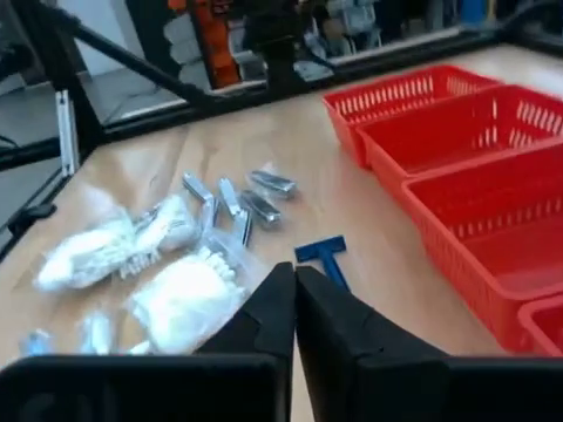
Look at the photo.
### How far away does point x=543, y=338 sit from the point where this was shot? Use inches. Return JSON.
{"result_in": 6.2}

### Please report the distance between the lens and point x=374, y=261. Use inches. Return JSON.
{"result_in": 11.4}

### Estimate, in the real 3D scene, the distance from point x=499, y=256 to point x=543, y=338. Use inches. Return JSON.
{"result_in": 4.7}

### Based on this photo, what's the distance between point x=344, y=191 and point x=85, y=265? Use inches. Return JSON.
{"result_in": 9.8}

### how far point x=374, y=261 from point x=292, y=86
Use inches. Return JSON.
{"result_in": 17.8}

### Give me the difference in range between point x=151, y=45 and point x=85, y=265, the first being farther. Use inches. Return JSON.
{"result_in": 105.2}

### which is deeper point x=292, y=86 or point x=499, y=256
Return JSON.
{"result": "point x=292, y=86"}

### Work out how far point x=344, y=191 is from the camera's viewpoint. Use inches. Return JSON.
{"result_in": 14.9}

